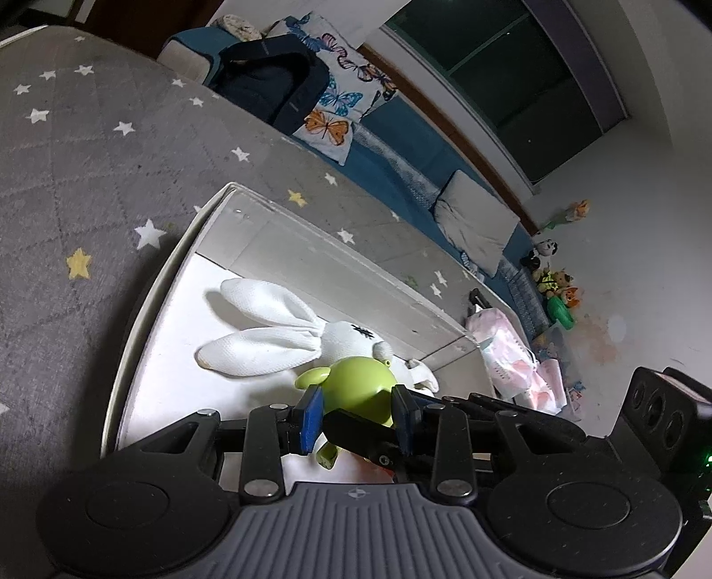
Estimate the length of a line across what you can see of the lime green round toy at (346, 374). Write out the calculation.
Physical span ~ 2.8 cm
Endpoints: (341, 408), (350, 357)
Span in pixels = sqrt((350 - 341)**2 + (408 - 357)**2) = 52 px
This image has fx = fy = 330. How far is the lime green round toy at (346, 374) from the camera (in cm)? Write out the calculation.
Distance = focal length * physical span / span in pixels = 330 * 2.8 / 52 = 17.8 cm
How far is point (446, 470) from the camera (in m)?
0.07
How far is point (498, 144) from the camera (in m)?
2.27
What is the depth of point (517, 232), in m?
2.20
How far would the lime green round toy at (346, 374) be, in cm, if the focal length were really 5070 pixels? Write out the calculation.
Distance = focal length * physical span / span in pixels = 5070 * 2.8 / 52 = 273.0 cm
